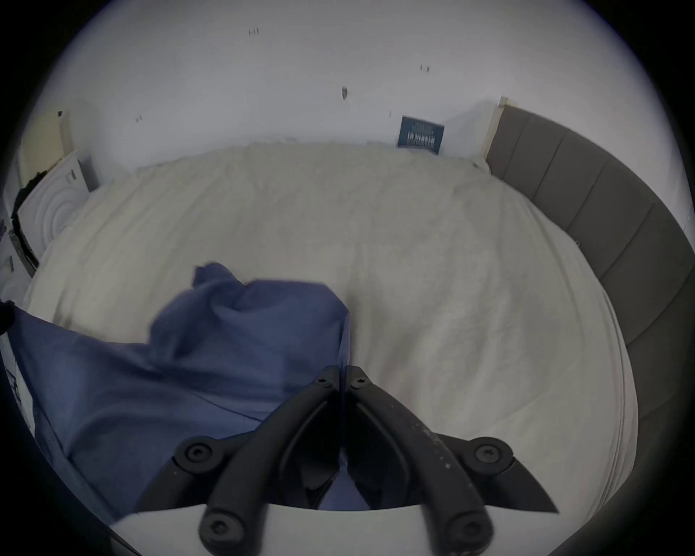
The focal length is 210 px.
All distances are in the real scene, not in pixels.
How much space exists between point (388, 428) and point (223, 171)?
0.547 metres

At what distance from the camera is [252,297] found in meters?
0.177

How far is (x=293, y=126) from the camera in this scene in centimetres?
61.7

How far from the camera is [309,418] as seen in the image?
0.063m

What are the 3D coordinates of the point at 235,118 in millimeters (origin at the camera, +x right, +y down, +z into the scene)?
(-435, -618, 556)

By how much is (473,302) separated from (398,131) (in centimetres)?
73.9

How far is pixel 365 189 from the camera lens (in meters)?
0.339

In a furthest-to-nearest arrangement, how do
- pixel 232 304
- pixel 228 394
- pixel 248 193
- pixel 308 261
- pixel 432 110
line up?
pixel 432 110 > pixel 248 193 > pixel 308 261 > pixel 232 304 > pixel 228 394

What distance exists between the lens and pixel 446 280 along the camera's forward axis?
217 millimetres

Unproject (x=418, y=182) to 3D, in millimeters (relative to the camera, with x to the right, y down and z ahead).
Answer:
(149, -202, 386)

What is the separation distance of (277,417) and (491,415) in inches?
7.29

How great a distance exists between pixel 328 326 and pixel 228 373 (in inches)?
3.67

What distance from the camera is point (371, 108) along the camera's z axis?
0.577 m

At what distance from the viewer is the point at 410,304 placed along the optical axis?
196 millimetres

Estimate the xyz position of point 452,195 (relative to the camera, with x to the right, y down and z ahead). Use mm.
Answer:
(214, -171, 364)

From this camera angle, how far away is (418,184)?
37.8 cm

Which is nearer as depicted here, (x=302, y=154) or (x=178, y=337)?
(x=178, y=337)

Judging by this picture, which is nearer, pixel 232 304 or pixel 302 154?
pixel 232 304

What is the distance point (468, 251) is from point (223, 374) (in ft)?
1.033

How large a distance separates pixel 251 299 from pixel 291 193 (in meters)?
0.214

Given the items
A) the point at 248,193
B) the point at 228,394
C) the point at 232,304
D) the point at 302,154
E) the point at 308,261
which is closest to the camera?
the point at 228,394

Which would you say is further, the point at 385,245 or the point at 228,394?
the point at 385,245

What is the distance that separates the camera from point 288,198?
303 mm
